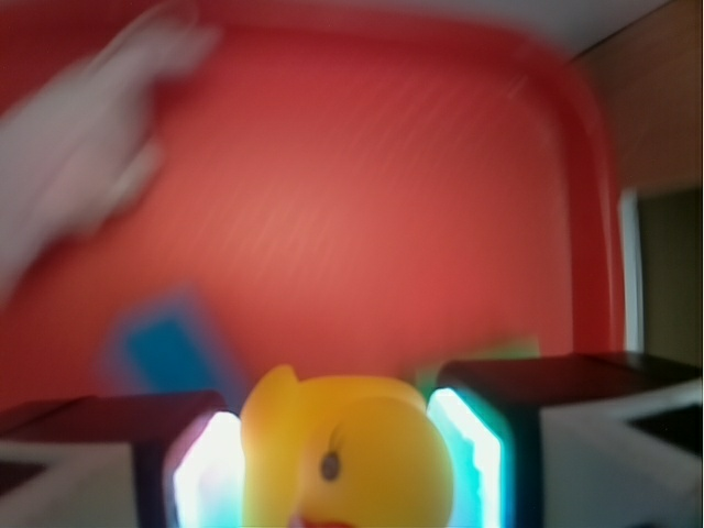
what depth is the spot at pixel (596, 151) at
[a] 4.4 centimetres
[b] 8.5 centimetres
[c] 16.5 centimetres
c
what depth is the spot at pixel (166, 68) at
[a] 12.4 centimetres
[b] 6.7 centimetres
a
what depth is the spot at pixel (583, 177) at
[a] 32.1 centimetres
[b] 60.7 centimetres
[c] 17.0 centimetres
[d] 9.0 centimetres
c
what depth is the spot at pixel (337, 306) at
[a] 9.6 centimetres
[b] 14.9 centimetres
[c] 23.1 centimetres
b
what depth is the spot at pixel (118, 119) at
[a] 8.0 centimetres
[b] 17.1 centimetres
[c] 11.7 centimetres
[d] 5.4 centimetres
c
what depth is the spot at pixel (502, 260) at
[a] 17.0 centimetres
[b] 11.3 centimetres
a
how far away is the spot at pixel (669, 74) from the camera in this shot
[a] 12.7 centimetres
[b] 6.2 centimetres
a
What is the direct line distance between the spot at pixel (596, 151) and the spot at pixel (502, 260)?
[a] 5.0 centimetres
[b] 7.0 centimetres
b
